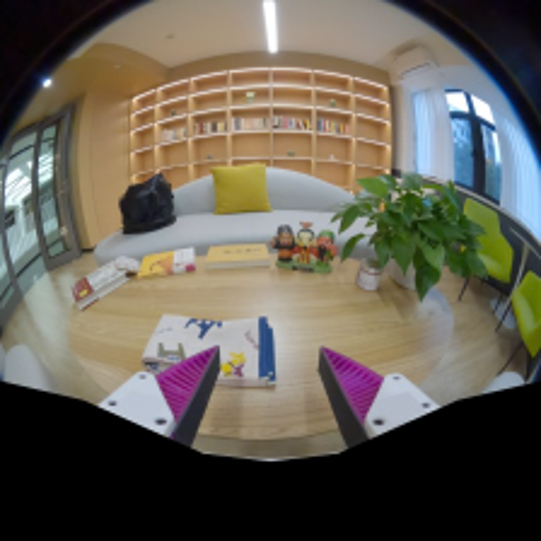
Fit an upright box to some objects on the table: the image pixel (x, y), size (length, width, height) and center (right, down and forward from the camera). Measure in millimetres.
white and blue book: [247, 358]; [239, 130, 33]; [-114, 146, 361] mm

